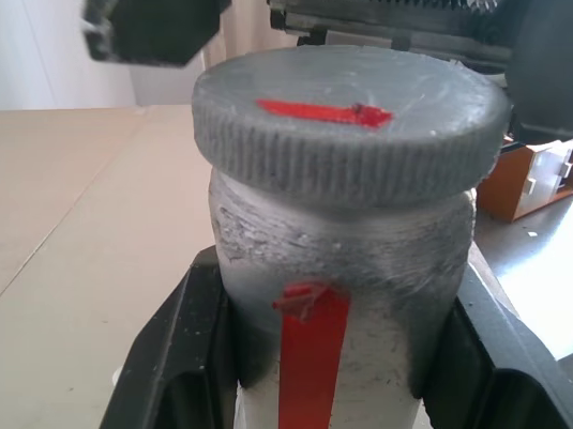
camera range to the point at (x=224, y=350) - 3 in
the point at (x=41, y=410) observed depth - 9 in
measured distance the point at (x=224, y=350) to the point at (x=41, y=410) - 9 in
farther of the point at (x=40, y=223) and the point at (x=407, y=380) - The point at (x=40, y=223)
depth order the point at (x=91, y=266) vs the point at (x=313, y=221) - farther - The point at (x=91, y=266)
